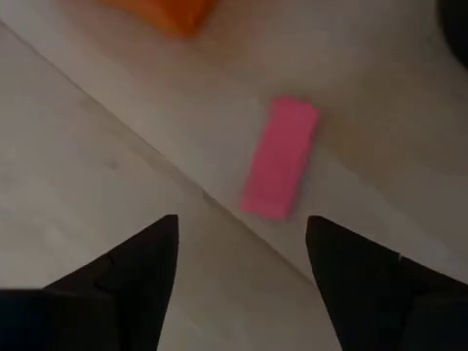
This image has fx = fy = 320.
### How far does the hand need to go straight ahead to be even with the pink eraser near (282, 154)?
Roughly 3.7 centimeters

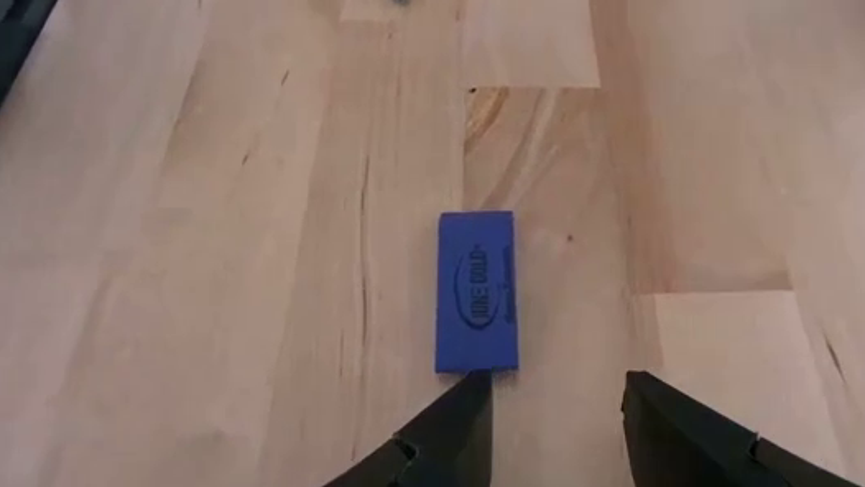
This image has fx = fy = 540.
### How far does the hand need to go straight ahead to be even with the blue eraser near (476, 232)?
Roughly 4.8 centimeters

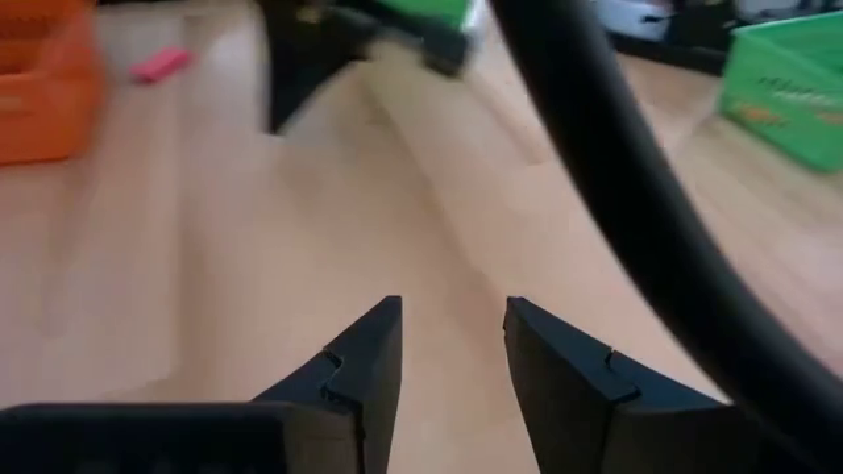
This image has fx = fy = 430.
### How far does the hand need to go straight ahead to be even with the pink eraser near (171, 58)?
Roughly 27.1 centimeters

